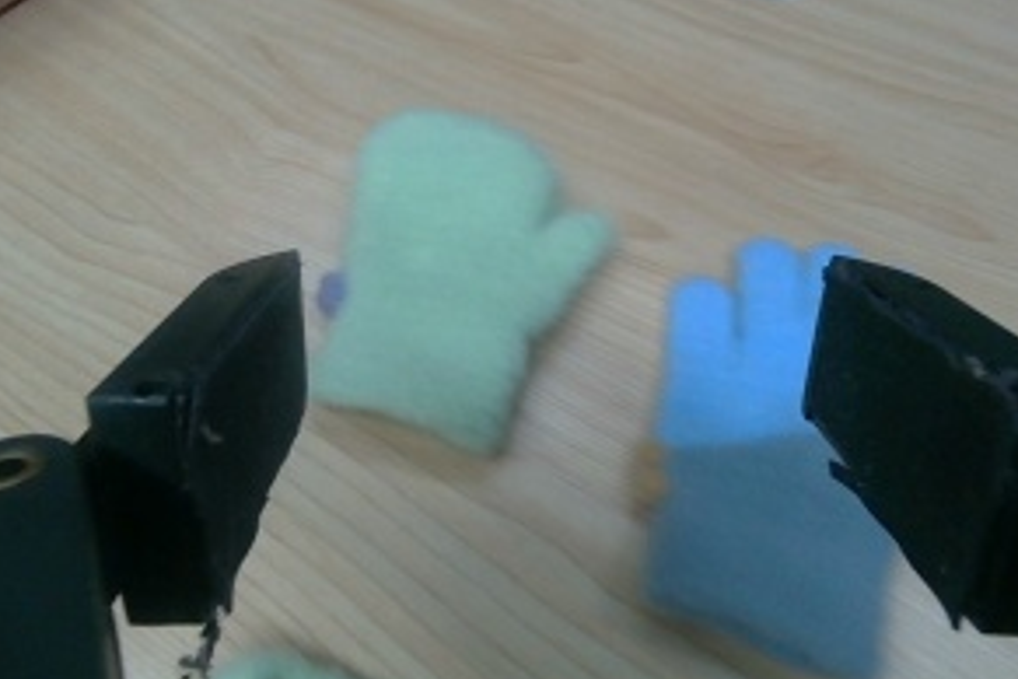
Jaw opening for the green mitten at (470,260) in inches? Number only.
2.8
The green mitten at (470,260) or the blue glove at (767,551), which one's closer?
blue glove
